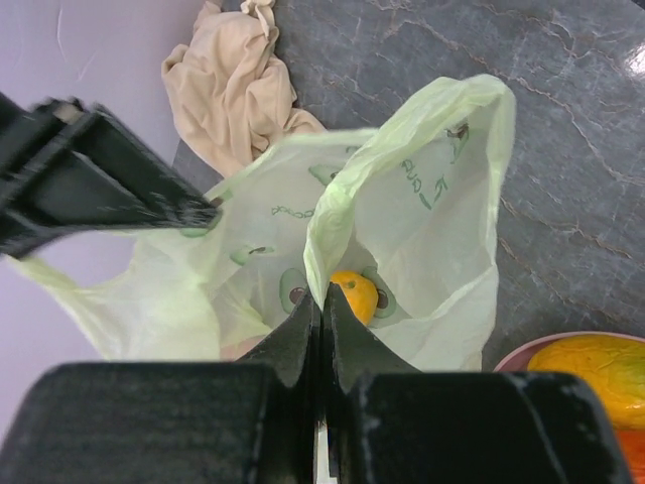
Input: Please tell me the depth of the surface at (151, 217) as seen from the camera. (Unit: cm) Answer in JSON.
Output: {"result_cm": 20.7}
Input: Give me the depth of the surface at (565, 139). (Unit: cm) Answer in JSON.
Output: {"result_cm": 28.2}
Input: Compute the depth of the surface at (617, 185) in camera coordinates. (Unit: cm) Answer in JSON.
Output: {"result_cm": 26.7}
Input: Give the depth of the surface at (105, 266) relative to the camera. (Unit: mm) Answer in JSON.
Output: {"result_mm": 714}
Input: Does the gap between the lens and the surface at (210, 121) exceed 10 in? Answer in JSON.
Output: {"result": true}
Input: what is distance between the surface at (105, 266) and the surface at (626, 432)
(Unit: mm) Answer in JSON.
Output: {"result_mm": 760}
